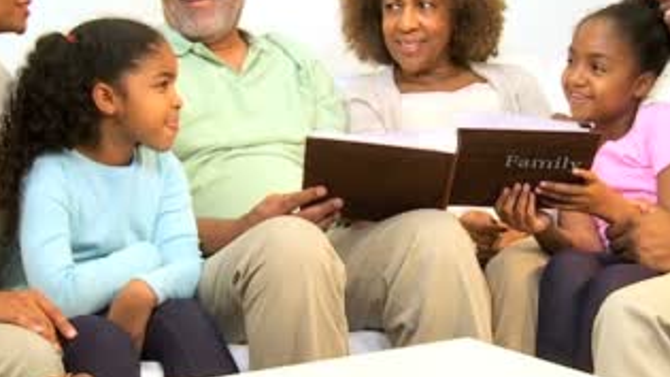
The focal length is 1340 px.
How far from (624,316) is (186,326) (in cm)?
66

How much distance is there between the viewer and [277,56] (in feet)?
8.83

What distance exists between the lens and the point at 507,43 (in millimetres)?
3494

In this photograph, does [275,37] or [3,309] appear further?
[275,37]

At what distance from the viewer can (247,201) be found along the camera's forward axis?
250 centimetres

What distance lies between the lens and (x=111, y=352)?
196 cm

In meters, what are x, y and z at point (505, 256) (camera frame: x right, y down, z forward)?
(0.30, 0.12, 2.37)

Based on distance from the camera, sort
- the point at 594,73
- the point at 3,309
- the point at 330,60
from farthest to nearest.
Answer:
1. the point at 330,60
2. the point at 594,73
3. the point at 3,309

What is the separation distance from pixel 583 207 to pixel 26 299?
2.97 ft

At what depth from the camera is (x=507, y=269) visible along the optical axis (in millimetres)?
2342

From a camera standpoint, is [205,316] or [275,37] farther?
[275,37]

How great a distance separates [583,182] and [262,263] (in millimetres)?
543

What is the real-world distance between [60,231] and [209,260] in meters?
0.28

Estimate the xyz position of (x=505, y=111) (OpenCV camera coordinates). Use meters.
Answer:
(0.34, -0.15, 2.69)

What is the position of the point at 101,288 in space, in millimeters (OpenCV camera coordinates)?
(-364, 156, 2098)

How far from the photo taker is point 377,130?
262cm

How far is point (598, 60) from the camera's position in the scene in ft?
7.78

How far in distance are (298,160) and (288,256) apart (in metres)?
0.48

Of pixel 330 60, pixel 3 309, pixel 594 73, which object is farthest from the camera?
pixel 330 60

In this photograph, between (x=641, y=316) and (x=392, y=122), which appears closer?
(x=641, y=316)

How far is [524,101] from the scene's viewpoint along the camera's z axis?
272cm

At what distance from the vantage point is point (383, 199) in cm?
230

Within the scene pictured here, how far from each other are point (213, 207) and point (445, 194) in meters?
0.48
